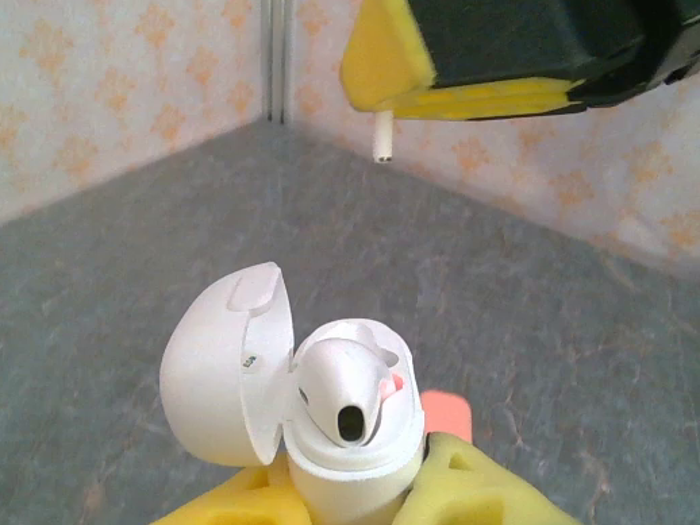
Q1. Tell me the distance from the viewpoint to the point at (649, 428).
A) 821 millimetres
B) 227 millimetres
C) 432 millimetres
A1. C) 432 millimetres

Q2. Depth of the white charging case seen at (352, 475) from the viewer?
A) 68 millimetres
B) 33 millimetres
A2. A) 68 millimetres

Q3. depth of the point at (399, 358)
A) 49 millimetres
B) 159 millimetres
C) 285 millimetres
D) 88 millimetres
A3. D) 88 millimetres

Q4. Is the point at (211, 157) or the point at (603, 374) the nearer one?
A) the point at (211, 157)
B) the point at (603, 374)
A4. B) the point at (603, 374)

